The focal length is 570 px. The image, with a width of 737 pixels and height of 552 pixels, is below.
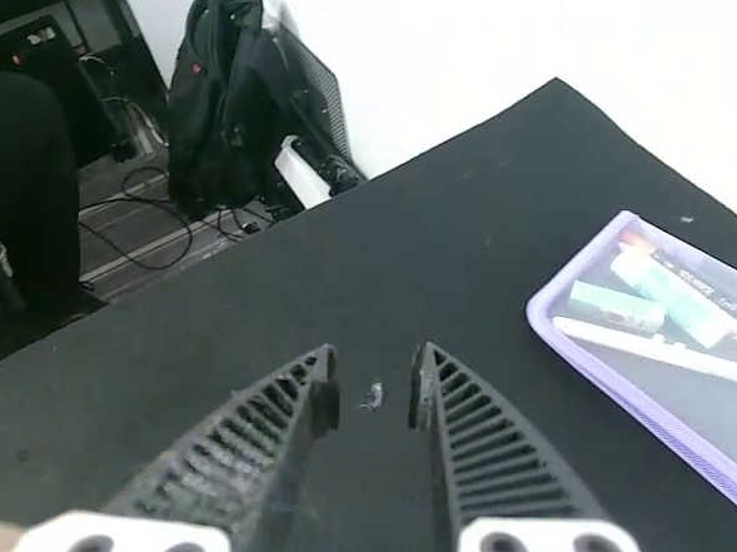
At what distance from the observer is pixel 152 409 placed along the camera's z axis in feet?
1.26

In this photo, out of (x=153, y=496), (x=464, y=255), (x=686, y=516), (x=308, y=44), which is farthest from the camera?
(x=308, y=44)

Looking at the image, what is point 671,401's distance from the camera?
13.12 inches

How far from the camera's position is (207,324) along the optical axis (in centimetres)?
40.9

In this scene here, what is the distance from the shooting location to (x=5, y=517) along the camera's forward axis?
0.36 m

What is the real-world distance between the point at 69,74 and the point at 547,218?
1.12 metres

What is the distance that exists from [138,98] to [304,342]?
1134 millimetres

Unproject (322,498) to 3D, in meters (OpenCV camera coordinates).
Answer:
(-0.027, 0.132, 0.340)

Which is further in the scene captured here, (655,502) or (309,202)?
(309,202)

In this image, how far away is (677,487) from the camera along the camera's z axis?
314 mm

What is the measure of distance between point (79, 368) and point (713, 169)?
0.49 meters

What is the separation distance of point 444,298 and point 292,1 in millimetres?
705

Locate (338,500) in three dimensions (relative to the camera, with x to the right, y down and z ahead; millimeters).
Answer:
(-18, 132, 339)

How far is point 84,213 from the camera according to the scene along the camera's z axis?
116.3cm

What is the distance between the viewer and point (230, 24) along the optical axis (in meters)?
0.96

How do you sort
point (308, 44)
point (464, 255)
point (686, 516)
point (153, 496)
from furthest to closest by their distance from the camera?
point (308, 44)
point (464, 255)
point (686, 516)
point (153, 496)

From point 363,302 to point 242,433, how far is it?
0.30m

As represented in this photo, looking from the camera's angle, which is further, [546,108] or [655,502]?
[546,108]

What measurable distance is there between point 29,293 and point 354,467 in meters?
0.67

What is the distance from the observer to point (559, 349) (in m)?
0.35

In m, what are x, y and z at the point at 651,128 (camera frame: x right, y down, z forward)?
(0.230, -0.120, 0.460)

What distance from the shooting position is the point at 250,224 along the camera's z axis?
1080 mm
